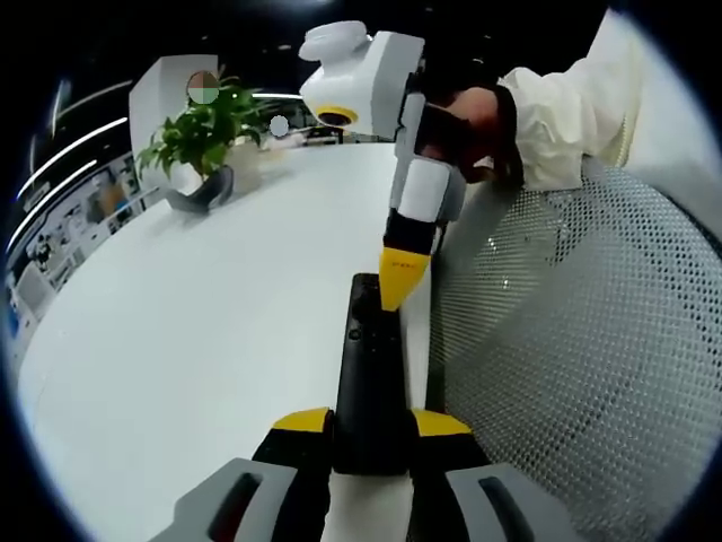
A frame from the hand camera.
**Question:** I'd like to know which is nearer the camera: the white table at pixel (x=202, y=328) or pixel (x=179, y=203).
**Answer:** the white table at pixel (x=202, y=328)

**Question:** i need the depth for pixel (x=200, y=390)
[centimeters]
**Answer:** approx. 12.6 centimeters

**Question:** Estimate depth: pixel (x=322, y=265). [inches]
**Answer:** approx. 9.3 inches

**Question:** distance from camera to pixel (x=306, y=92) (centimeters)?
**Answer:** approx. 10.0 centimeters

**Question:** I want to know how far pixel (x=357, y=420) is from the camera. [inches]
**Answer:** approx. 3.9 inches

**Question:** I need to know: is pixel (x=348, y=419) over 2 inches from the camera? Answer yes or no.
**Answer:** yes

